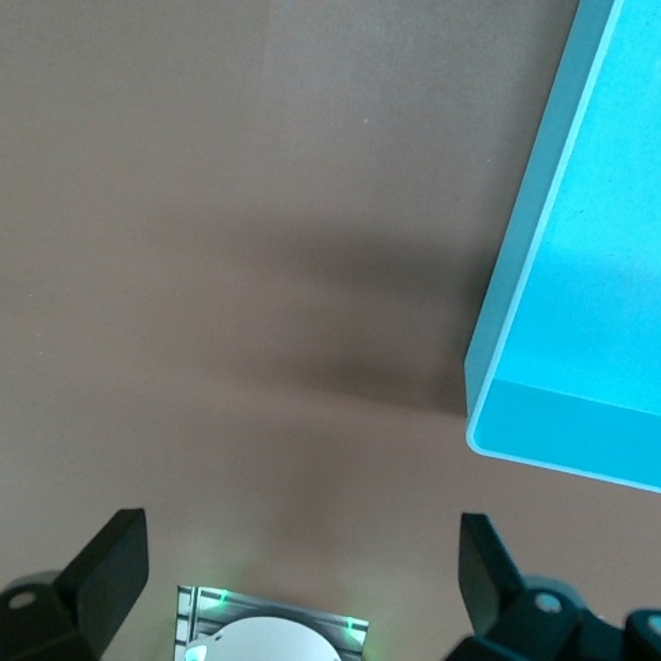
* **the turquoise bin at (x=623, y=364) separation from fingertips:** 13 in
